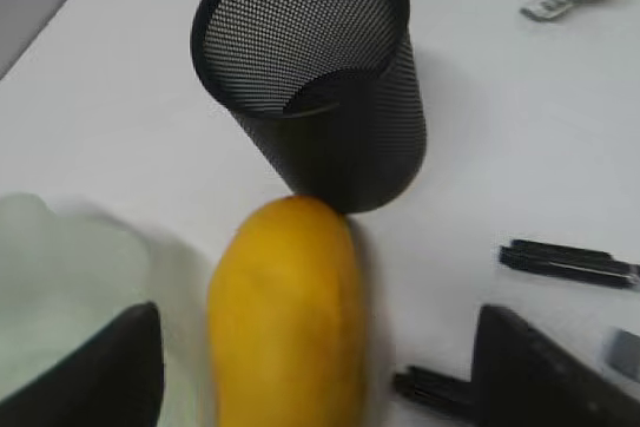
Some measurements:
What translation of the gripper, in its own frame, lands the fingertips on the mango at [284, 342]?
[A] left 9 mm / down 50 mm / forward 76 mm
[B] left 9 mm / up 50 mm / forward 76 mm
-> [A]
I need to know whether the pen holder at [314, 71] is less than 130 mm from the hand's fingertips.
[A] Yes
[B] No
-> [B]
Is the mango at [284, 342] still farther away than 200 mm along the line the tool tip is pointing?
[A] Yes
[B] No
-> [B]
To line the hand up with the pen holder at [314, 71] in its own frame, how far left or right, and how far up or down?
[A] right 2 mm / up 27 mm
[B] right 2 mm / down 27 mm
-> [A]
